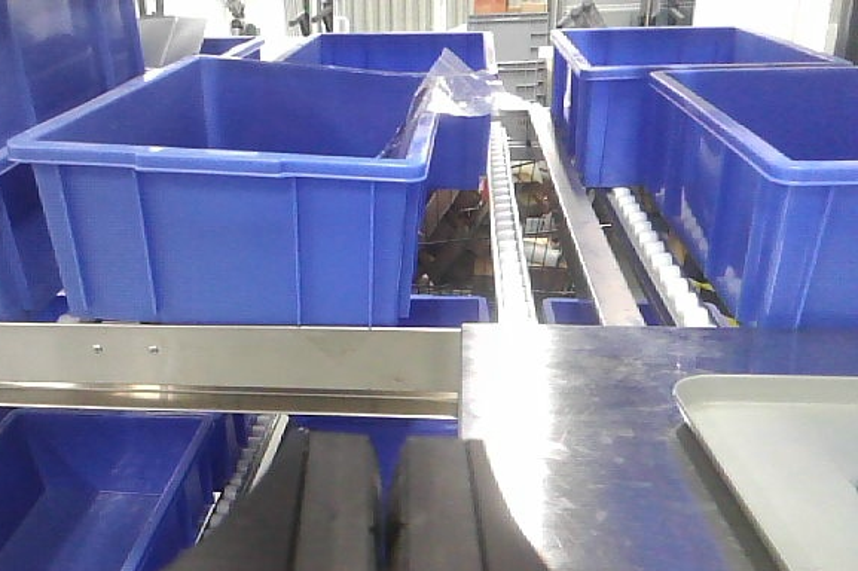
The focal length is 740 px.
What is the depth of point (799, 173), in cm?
55.4
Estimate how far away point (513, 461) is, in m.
0.42
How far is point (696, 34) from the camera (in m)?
1.27
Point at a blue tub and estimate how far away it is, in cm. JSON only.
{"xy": [222, 192], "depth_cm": 59.8}
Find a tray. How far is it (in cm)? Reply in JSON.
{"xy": [779, 434], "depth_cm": 43.4}
